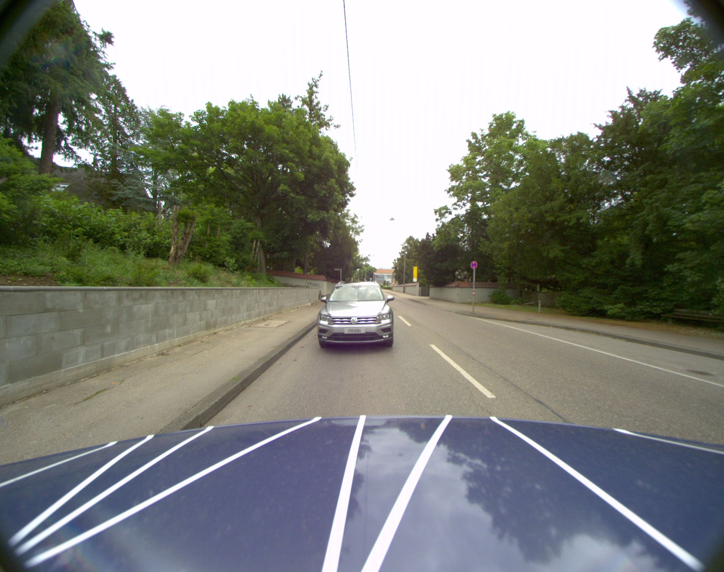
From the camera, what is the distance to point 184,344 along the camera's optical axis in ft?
18.2

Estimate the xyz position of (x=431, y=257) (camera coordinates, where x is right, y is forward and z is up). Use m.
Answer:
(7.01, 26.33, 3.20)

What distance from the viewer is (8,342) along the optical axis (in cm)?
280

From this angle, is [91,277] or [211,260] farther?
[211,260]

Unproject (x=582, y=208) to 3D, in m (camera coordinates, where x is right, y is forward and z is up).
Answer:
(10.62, 12.31, 3.89)

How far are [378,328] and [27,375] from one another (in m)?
5.07

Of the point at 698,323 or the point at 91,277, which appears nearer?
the point at 91,277

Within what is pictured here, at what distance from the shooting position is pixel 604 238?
43.0 feet

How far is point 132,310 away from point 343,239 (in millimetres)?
23879

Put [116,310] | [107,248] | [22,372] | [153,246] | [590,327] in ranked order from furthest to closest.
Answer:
[590,327]
[153,246]
[107,248]
[116,310]
[22,372]

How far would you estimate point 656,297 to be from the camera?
1103 cm

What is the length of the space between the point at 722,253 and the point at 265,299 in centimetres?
1561

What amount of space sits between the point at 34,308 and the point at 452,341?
310 inches

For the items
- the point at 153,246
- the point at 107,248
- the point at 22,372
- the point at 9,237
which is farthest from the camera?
the point at 153,246

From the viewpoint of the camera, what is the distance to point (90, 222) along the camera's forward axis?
7432 mm

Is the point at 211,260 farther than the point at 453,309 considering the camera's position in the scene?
No

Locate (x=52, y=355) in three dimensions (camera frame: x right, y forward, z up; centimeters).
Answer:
(-388, 317, -84)

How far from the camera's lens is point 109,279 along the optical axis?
556cm

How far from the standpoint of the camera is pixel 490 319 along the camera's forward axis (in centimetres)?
1273

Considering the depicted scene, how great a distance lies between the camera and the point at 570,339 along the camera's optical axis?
8.41 m

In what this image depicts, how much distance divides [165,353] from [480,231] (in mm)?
28636

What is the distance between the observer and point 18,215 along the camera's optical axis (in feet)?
15.3

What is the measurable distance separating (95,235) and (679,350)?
53.7 ft
